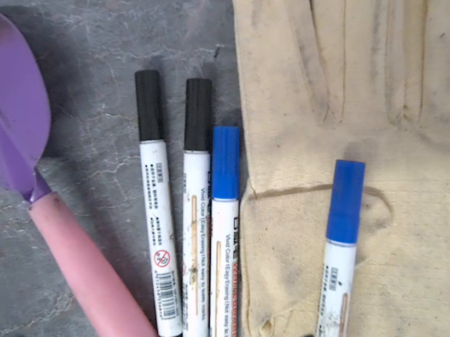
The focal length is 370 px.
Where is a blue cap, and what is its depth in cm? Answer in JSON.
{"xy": [347, 190], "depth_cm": 16.1}
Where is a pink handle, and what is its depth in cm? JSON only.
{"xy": [125, 329], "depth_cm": 19.0}
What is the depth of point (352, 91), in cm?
16.5
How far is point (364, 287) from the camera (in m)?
0.176
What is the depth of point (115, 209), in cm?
21.2
